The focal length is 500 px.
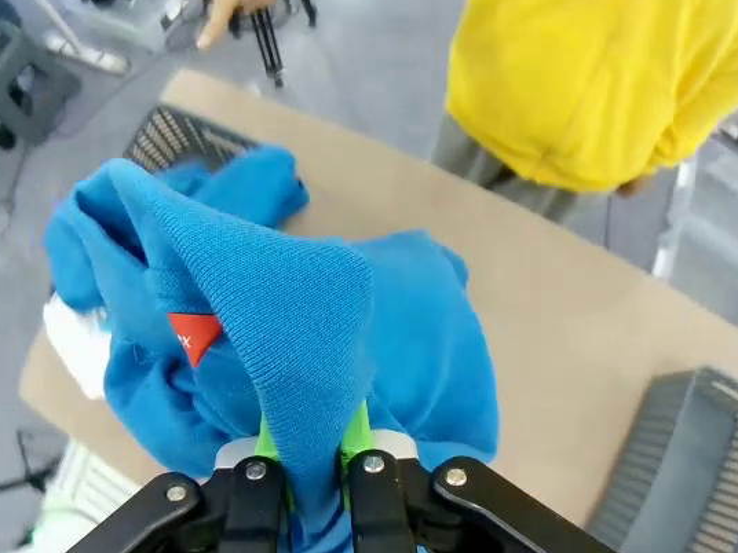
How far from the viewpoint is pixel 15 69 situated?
1365 mm

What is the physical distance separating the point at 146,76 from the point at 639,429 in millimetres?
1947

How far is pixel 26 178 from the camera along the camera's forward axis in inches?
64.96

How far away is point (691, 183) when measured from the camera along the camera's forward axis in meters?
1.520

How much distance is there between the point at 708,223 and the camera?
151.5 cm

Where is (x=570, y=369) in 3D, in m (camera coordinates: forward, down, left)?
(0.663, 0.130, -0.286)

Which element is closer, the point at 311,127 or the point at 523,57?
the point at 523,57

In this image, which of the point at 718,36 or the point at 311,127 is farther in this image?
the point at 311,127

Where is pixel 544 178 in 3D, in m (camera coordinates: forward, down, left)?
(0.807, -0.167, -0.299)

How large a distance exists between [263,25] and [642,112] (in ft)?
3.988

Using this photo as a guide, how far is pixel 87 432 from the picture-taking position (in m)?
0.641

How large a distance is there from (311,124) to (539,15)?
1.194 feet

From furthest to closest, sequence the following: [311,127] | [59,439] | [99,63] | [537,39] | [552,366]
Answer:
[99,63] → [59,439] → [311,127] → [552,366] → [537,39]

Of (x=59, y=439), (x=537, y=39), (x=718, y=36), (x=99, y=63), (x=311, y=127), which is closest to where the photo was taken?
(x=718, y=36)

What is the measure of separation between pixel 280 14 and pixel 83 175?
0.984 m

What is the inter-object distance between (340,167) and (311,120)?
9.0 centimetres

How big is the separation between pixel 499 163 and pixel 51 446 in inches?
66.39

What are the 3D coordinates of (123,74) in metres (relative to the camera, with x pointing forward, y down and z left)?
(1.727, -0.814, 0.974)

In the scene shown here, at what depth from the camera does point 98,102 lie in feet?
5.597

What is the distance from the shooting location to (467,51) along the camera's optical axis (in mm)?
704

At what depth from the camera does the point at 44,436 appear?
4.804 ft

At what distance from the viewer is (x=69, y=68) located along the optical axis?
1745 millimetres
